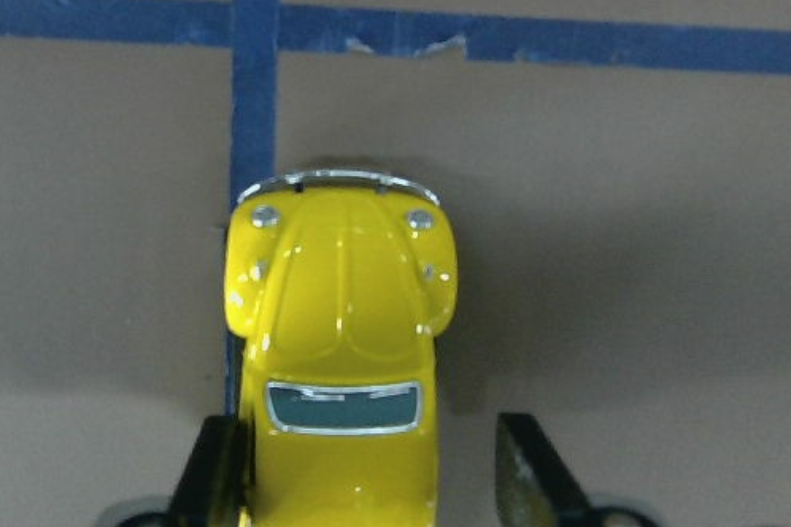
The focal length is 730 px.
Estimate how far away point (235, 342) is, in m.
0.168
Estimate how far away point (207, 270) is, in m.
0.168
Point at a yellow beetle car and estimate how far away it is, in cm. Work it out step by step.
Pixel: (340, 257)
Edges: (242, 369), (434, 369)
Span in pixels = 434 - 242 = 192 px
True span: about 3.6 cm
Depth = focal length * true span / span in pixels = 730 * 3.6 / 192 = 13.7 cm
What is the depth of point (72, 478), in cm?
17.3
